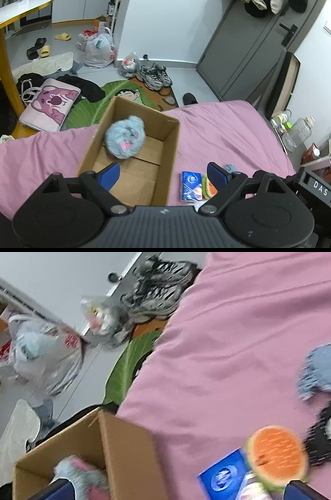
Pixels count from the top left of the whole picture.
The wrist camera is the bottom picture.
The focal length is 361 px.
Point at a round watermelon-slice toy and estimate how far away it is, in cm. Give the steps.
Location: (277, 452)
Edges: (252, 472), (301, 442)
Size in the image = √((301 − 252)² + (472 − 442)²) = 57 px
Actual size ≈ 4.9 cm
Depth = focal length × actual size / size in the image = 361 × 4.9 / 57 = 31.0 cm
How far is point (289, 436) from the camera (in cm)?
29.6
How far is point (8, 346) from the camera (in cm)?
157.8
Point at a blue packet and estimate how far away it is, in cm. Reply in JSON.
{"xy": [232, 494], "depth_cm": 30.6}
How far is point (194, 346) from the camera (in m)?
0.426
